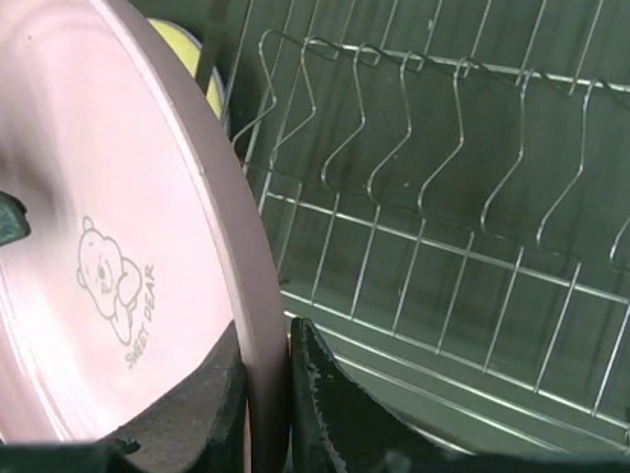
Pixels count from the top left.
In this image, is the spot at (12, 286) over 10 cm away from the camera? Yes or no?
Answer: yes
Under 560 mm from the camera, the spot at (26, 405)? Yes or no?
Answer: yes
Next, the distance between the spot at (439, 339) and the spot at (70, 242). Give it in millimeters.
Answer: 254 mm
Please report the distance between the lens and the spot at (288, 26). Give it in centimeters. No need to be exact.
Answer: 45 cm
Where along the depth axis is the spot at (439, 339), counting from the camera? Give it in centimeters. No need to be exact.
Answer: 39 cm
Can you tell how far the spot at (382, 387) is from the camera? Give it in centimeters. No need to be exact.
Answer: 40 cm
